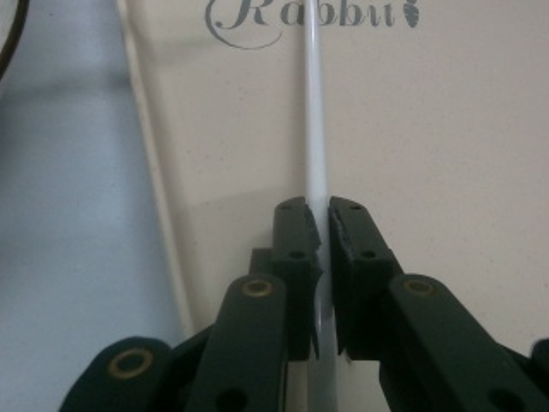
distance camera point (388, 328)
Answer in a sentence.
Its depth is about 0.071 m.
distance camera point (105, 50)
Answer in a sentence.
Its depth is about 0.122 m.
distance camera the thin white plastic chopstick located at (313, 110)
Answer in a sentence.
Its depth is about 0.133 m.
distance camera point (494, 64)
Answer in a sentence.
Its depth is about 0.173 m.
distance camera point (180, 103)
Answer in a sentence.
Its depth is about 0.121 m.
distance camera point (194, 42)
Answer in a sentence.
Its depth is about 0.131 m.
Who's closer to the camera, point (134, 62) or point (488, 57)? Tell me briefly.
Closer: point (134, 62)
Please give distance of the thin white plastic chopstick located at (313, 110) from point (388, 328). Tell me briefly.
About 0.085 m.
